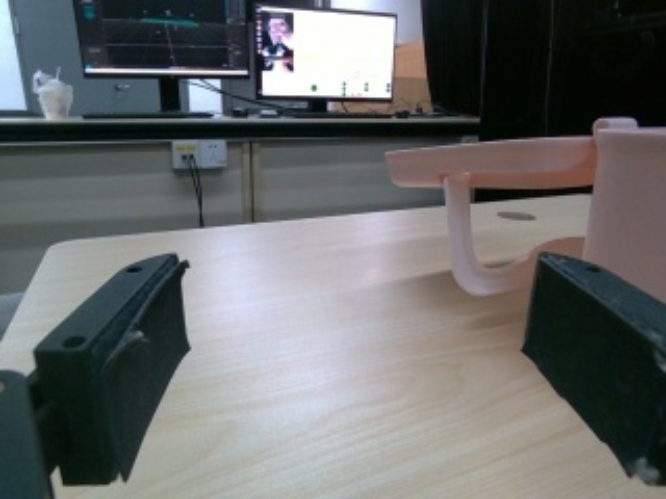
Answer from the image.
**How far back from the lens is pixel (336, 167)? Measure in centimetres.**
122.0 cm.

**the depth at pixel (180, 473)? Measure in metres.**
0.213 m.

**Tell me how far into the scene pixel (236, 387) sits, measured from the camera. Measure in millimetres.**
279 mm.

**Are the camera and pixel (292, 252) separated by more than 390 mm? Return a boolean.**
True

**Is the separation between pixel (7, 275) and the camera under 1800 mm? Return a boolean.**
True

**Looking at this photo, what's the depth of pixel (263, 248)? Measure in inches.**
21.5 in.

